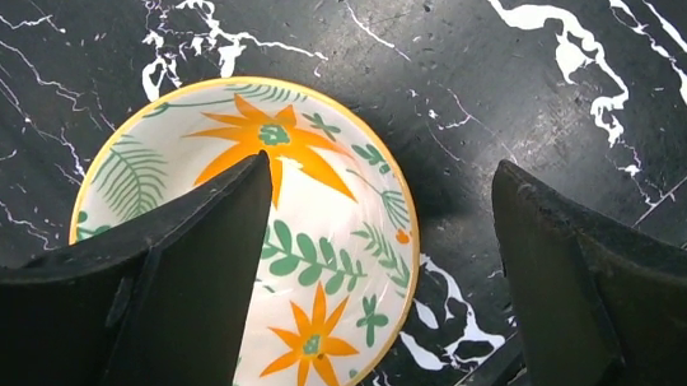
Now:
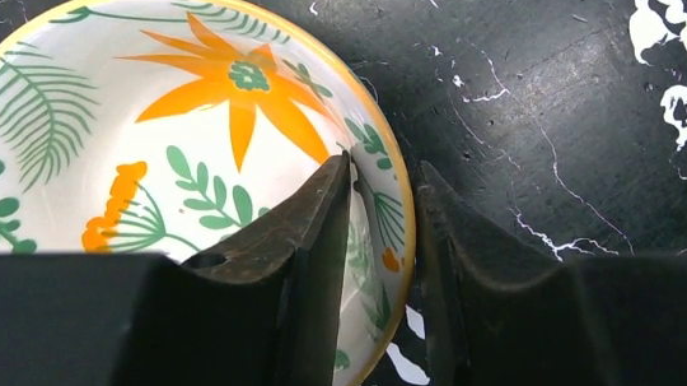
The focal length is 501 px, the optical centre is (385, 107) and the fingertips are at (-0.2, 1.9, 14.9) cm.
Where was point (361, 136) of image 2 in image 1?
[365, 154]
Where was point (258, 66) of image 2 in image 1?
[281, 125]
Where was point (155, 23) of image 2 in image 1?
[211, 105]
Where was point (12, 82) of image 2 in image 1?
[116, 165]
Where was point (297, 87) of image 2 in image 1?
[311, 134]
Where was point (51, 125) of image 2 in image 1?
[139, 195]
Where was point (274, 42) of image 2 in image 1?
[296, 102]
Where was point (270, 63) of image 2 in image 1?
[291, 119]
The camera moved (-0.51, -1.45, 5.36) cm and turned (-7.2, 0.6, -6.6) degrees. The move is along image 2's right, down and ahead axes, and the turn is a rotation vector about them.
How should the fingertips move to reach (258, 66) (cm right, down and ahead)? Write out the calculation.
In image 1: (281, 125)
Lens distortion: small
Without the rotation = (281, 125) rotated by (7.2, -0.6, 6.6) degrees = (277, 50)
Parallax in x = 277 - 258 = 19 px
Pixels from centre = 277 - 385 = -108 px
Depth = (focal length · move right - pixels from centre · move ahead) / parallax = (501 · (-0.51) - (-108) · 5.36) / 19 = (-255.51 - (-578.88)) / 19 = 323.37 / 19 = 17.0 cm
Right of the camera = (x - centre x) · depth / focal length = (258 - 385) · 17.0 / 501 = -4.3 cm
Down from the camera = (y - centre y) · depth / focal length = (66 - 107) · 17.0 / 501 = -1.4 cm
Offset = (right, down, depth) - fingertips = (-4.3, -1.4, 17.0) - (-0.2, 1.9, 14.9) = (-4.1, -3.3, 2.1) cm
Between the fingers? no
